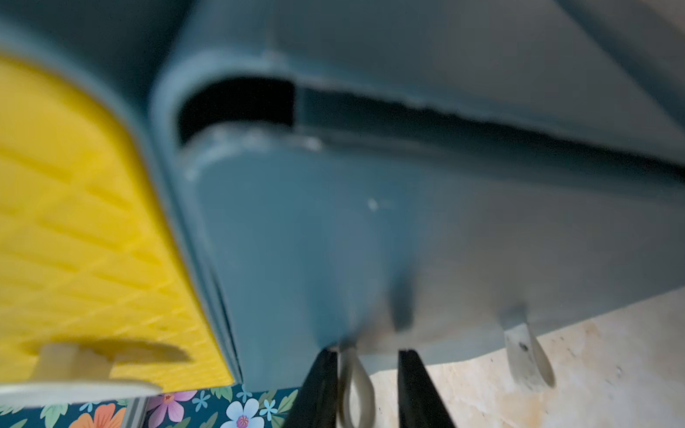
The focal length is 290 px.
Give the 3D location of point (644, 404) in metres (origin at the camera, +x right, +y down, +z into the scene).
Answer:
(0.119, 0.070, 0.109)

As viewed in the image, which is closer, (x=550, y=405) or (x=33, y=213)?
(x=33, y=213)

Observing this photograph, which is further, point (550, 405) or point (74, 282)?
point (550, 405)

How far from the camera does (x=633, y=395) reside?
0.113 m

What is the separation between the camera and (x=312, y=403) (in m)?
0.078

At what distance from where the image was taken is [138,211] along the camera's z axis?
0.160 feet

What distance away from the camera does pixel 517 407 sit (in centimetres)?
16.6

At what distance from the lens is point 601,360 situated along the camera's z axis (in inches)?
4.89

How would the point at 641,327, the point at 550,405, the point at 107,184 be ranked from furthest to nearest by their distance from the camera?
the point at 550,405 > the point at 641,327 > the point at 107,184

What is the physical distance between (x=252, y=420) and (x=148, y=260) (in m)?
0.796

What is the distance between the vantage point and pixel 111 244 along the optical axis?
0.053 metres

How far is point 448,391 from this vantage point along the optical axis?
0.754 ft

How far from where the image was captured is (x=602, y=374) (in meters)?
0.124

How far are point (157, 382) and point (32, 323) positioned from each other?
7.1 centimetres

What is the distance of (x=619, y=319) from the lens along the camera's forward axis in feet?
0.387

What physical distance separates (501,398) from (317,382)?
15.2 cm

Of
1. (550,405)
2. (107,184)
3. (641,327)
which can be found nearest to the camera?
(107,184)

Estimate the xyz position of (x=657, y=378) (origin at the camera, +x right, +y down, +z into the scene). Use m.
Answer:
(0.121, 0.059, 0.105)

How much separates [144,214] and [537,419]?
0.200 m

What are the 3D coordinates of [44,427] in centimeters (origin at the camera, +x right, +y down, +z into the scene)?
(-57.2, 38.3, 63.0)

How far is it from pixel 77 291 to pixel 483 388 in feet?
0.716
